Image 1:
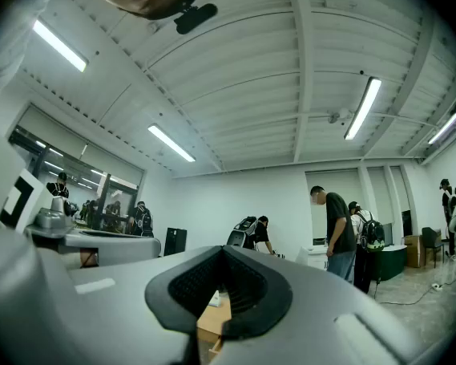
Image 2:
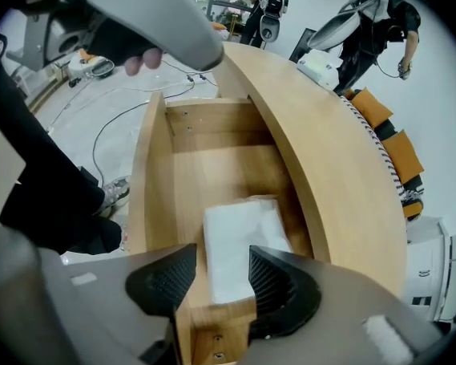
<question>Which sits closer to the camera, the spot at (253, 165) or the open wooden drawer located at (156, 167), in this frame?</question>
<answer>In the comparison between the spot at (253, 165) and the open wooden drawer located at (156, 167), the closer to the camera is the open wooden drawer located at (156, 167).</answer>
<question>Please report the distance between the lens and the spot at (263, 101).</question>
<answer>The distance from the camera to the spot at (263, 101) comes out to 0.4 feet.</answer>
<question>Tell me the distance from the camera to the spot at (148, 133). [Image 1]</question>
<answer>Looking through the camera, the spot at (148, 133) is about 7.3 feet away.</answer>
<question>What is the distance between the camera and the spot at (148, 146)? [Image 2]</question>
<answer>The distance from the camera to the spot at (148, 146) is 0.3 feet.</answer>
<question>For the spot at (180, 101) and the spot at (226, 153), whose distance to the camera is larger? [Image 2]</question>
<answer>Comparing how far the spot at (180, 101) and the spot at (226, 153) are from the camera, the farther is the spot at (226, 153).</answer>
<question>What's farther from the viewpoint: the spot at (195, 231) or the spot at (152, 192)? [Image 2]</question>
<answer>As for the spot at (195, 231) and the spot at (152, 192), the farther away is the spot at (195, 231).</answer>
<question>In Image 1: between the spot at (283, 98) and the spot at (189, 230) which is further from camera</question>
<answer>Comparing the spot at (283, 98) with the spot at (189, 230), the object at greater depth is the spot at (189, 230).</answer>
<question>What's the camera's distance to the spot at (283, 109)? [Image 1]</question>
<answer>The depth at the spot at (283, 109) is 5.3 feet.</answer>
